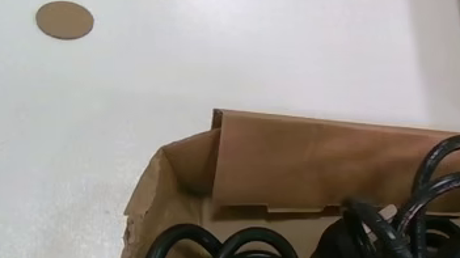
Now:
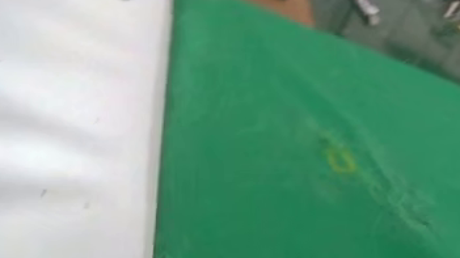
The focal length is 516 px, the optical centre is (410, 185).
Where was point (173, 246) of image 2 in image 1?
out of view
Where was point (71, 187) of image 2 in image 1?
out of view
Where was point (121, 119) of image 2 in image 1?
out of view
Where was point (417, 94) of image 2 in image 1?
out of view
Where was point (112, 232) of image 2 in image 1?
out of view
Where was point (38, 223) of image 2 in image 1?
out of view
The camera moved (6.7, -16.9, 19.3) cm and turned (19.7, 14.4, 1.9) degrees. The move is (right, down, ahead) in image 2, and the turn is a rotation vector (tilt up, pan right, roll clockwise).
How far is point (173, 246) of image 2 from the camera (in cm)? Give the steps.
Same point in image 1: out of view, so can't triangulate
Estimated depth ~ 35.7 cm
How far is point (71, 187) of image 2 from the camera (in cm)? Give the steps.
Same point in image 1: out of view, so can't triangulate
Estimated depth ~ 35.3 cm
